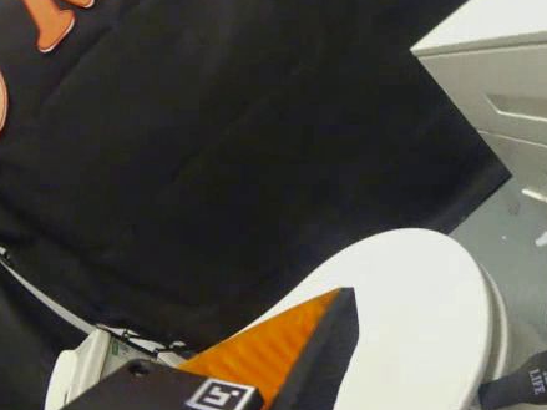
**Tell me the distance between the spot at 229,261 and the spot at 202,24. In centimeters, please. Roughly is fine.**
75 cm

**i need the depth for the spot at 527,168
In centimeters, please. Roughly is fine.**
35 cm

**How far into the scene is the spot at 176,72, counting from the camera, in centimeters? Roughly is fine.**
96 cm

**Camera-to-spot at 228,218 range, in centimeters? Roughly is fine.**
117 cm

